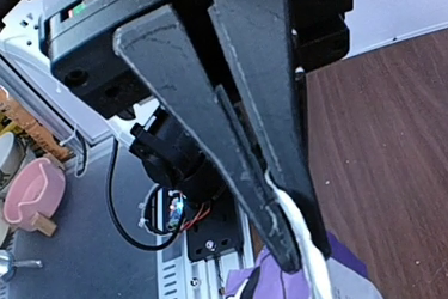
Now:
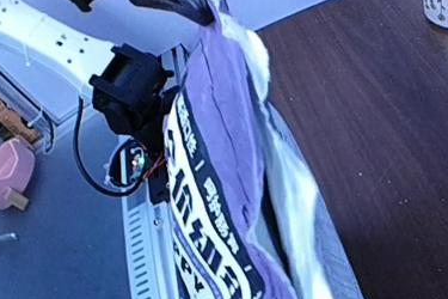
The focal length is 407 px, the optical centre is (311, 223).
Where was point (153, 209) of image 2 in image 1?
[190, 267]
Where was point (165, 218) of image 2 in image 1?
[203, 279]
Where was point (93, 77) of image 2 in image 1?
[136, 126]
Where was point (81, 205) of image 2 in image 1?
[113, 244]
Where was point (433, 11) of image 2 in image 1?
out of view
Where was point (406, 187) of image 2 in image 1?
out of view
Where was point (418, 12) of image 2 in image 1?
out of view
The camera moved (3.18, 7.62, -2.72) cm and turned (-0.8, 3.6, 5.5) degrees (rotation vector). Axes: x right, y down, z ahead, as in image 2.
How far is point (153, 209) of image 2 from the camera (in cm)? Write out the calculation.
Match in image 1: (190, 267)
Lens distortion: too large to triangulate
Estimated depth ≈ 48.0 cm
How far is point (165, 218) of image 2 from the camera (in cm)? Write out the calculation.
Match in image 1: (203, 279)
Lens distortion: too large to triangulate
Estimated depth ≈ 46.9 cm
